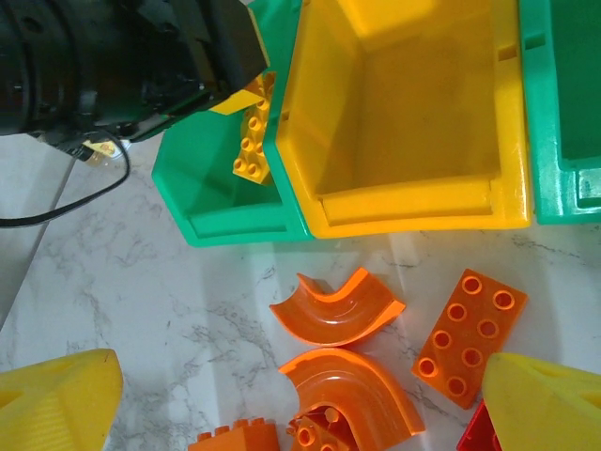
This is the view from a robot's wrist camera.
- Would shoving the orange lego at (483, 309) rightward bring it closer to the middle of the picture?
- no
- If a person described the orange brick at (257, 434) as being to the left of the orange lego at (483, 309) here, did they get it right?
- yes
